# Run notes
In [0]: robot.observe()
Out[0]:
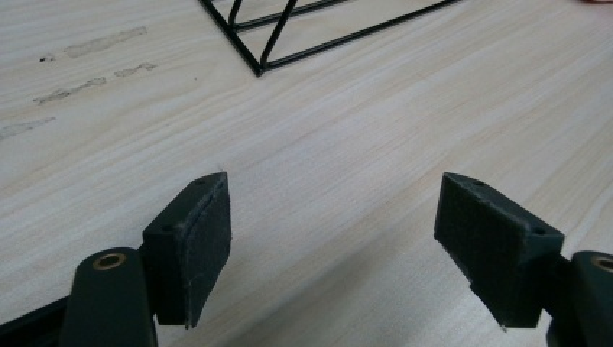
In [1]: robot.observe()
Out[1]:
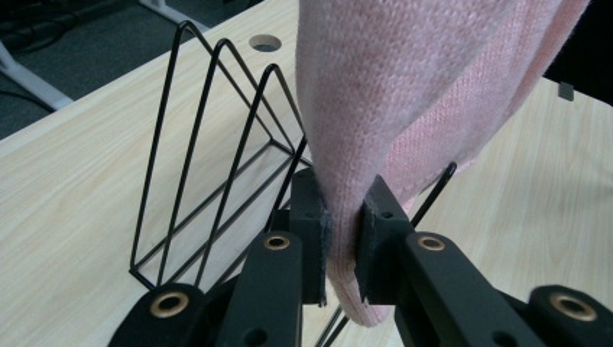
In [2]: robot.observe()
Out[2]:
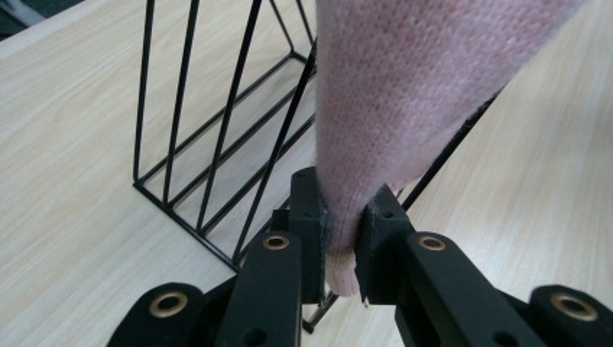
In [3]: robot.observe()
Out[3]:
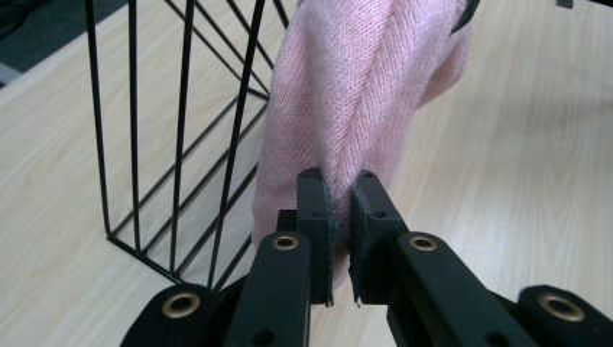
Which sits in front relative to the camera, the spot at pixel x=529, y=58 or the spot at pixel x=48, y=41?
the spot at pixel x=529, y=58
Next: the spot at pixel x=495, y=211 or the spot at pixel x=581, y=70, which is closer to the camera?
the spot at pixel x=495, y=211
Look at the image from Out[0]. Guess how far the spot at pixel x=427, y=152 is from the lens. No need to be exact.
16 cm
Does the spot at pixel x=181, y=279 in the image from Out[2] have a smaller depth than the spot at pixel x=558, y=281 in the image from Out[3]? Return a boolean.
true
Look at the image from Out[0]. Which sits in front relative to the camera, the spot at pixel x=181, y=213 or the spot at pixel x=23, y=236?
the spot at pixel x=181, y=213
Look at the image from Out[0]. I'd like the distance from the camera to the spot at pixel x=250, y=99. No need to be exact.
16 cm
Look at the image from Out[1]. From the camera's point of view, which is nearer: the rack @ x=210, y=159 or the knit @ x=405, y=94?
the knit
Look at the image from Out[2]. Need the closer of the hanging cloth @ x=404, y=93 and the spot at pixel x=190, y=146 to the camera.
the hanging cloth @ x=404, y=93
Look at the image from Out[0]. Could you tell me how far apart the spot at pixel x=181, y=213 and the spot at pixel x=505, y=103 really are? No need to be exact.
19 cm
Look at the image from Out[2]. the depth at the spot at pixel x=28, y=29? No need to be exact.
30 cm
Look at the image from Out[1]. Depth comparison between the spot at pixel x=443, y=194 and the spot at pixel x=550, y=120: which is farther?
the spot at pixel x=550, y=120
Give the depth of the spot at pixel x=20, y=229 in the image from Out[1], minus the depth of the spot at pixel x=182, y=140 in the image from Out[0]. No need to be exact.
13 cm
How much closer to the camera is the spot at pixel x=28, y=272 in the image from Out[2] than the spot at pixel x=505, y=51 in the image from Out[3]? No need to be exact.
19 cm
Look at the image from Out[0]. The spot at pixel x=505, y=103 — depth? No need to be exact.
18 cm
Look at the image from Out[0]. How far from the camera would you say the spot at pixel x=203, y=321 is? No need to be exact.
11 cm
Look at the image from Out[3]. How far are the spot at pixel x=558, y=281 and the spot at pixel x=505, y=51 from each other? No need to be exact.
28 cm
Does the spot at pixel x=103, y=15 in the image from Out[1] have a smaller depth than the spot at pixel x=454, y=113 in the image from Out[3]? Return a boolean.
false
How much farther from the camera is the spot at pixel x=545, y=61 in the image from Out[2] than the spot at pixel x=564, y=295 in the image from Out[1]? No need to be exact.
29 cm
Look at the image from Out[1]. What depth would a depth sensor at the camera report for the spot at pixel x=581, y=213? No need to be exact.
36 cm
